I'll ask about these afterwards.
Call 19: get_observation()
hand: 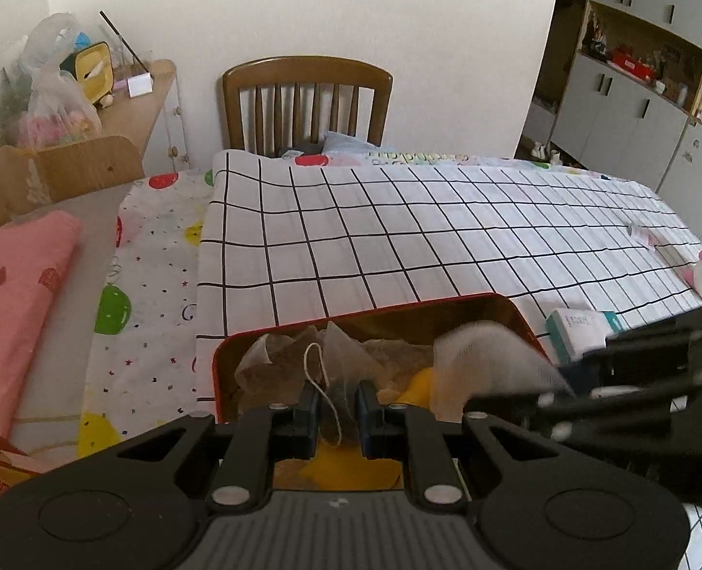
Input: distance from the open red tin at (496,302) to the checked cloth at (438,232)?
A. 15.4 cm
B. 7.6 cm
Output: A. 15.4 cm
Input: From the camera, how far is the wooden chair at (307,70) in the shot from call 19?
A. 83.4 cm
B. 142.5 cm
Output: A. 83.4 cm
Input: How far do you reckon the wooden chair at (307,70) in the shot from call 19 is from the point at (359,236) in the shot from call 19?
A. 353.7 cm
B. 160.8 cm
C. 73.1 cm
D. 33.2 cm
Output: C. 73.1 cm
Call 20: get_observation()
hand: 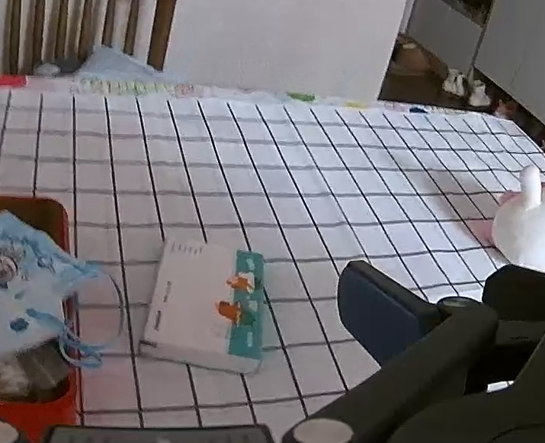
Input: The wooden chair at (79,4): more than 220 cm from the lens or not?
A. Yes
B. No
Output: B. No
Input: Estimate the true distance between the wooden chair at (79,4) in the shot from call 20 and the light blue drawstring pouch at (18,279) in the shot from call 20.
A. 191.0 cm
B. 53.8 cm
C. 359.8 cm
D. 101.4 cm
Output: D. 101.4 cm
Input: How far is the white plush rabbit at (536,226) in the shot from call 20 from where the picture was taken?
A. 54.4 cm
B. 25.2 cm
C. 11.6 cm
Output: A. 54.4 cm
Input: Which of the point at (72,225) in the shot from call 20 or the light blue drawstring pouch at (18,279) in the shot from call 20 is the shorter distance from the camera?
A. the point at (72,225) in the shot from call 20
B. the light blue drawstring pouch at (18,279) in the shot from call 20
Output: B. the light blue drawstring pouch at (18,279) in the shot from call 20
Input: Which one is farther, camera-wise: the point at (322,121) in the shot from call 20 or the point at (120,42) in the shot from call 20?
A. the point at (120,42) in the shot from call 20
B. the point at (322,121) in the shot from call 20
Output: A. the point at (120,42) in the shot from call 20
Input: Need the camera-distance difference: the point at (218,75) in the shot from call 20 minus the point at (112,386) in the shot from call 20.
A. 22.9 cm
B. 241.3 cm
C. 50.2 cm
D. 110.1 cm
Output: D. 110.1 cm
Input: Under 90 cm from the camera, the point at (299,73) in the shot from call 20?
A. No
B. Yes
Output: A. No
